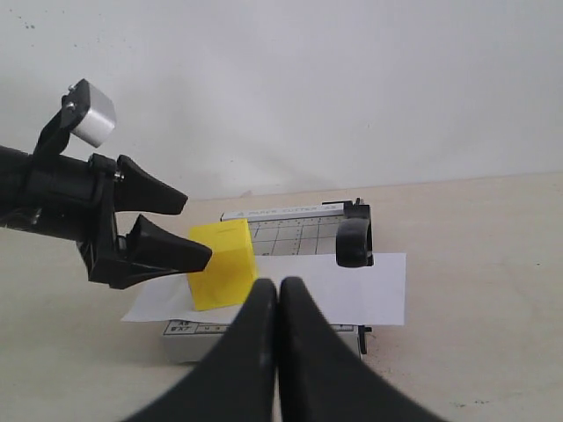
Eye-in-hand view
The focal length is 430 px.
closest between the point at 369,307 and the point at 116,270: point at 116,270
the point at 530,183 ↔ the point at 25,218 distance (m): 0.606
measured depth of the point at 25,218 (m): 0.305
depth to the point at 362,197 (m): 0.657
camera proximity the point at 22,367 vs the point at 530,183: point at 22,367
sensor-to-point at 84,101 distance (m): 0.299
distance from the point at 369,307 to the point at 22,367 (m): 0.357
